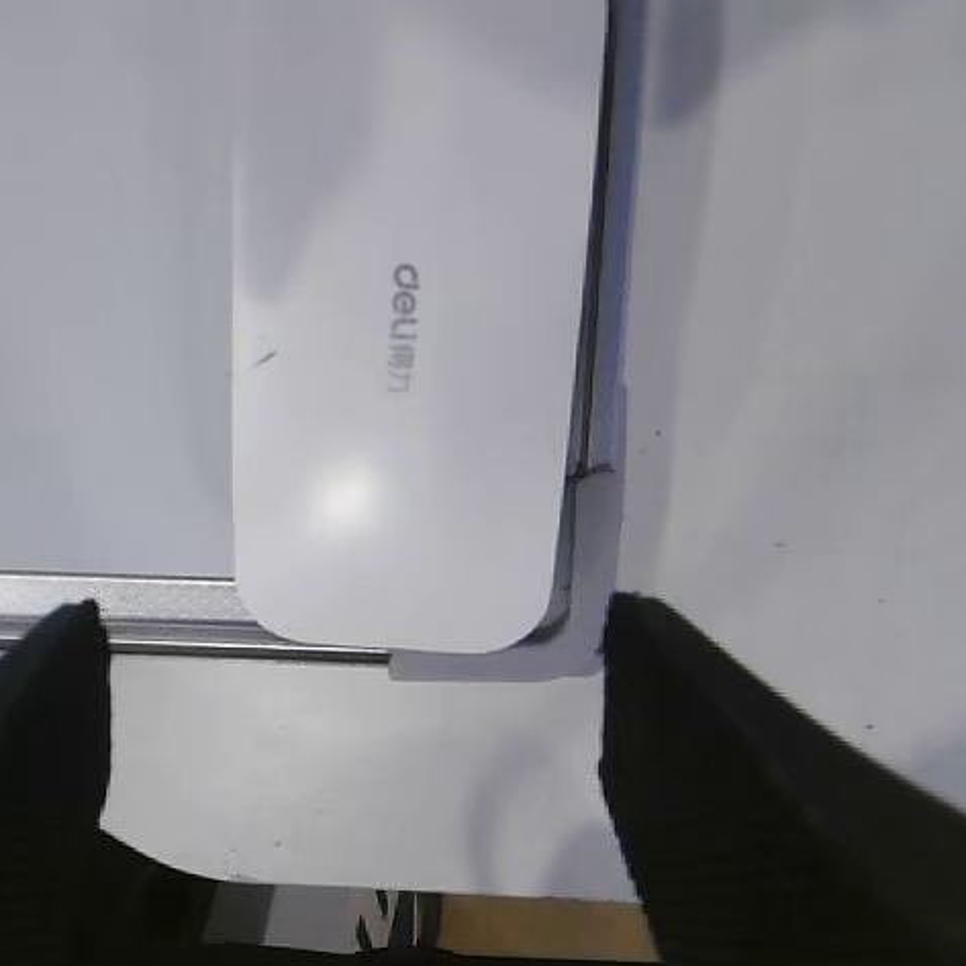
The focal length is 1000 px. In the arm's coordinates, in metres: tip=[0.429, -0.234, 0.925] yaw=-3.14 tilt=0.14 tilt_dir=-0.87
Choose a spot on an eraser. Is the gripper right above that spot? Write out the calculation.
Eraser: at (407, 348)
Spot straight below the gripper: (376, 477)
Error right in the image ≈ 0.005 m
Error up in the image ≈ 0.024 m
Image right, in the arm's axes = (cos(yaw), sin(yaw)) = (cos(-3.14), sin(-3.14)) = (-1.000, -0.002)
Image up, in the arm's axes = (-sin(yaw), cos(yaw)) = (0.002, -1.000)
Move = error right · image right + error up · image up = 0.005 · (-1.000, -0.002) + 0.024 · (0.002, -1.000) = (-0.005, -0.024) m
Target = tip + move = (0.429, -0.234) + (-0.005, -0.024) = (0.424, -0.258) m
Length of the move = √((-0.005)² + (-0.024)²) = 0.025 m
Lined up (within 0.02 m)? 0.025 ≥ 0.02, so no
